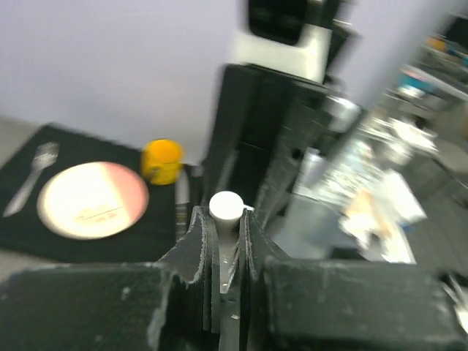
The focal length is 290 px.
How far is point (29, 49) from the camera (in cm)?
62.8
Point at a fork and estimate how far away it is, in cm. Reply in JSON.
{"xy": [47, 151], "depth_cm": 67.8}
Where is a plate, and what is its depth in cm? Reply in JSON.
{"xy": [93, 200], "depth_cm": 62.3}
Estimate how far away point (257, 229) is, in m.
0.11
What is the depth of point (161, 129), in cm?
77.6
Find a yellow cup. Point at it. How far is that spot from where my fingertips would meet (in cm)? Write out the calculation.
Where the fingertips would meet: at (228, 212), depth ≈ 14.9 cm
Yellow cup: at (161, 156), depth ≈ 67.1 cm
Ahead = object depth - fingertip depth = 67.1 - 14.9 = 52.2 cm
Right of the fingertips ≈ -16.7 cm
Down from the fingertips ≈ -6.5 cm
Total distance = √(ahead² + right² + down²) = √(52.2² + (-16.7)² + (-6.5)²) = 55.2 cm
